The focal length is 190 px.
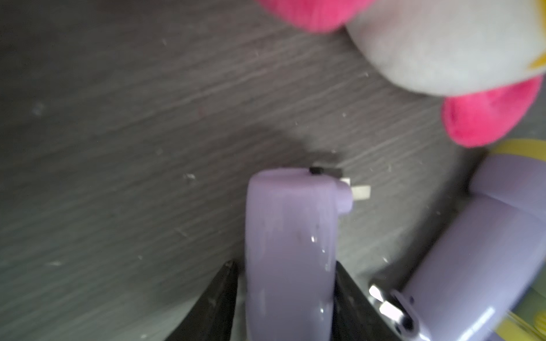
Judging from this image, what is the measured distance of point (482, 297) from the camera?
0.095m

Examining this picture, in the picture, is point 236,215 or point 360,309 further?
point 236,215

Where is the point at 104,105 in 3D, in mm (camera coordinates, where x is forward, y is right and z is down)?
(72, -62, -22)

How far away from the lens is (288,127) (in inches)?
3.44

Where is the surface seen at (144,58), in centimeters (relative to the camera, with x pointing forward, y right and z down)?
(7.1, -4.7, -3.8)

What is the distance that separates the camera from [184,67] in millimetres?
74

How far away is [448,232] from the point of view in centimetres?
11.1

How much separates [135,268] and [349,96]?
0.121 meters

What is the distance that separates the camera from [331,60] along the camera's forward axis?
0.084 meters

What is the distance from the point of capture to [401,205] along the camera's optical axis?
111 mm

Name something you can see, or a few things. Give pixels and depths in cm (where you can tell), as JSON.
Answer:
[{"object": "grey wood-grain table", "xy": [115, 146], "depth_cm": 7.6}, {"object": "white plush toy", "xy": [446, 40], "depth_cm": 4.4}, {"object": "pale prong", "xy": [361, 194], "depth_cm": 10.4}, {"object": "lilac flashlight", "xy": [291, 236]}]

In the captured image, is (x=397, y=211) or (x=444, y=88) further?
(x=397, y=211)

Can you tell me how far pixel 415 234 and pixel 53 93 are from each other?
0.182m

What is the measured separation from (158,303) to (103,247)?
0.113ft

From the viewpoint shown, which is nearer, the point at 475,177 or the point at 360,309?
the point at 360,309

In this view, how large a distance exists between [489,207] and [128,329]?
0.186m

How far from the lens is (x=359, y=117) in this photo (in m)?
0.093

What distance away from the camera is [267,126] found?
0.086 m
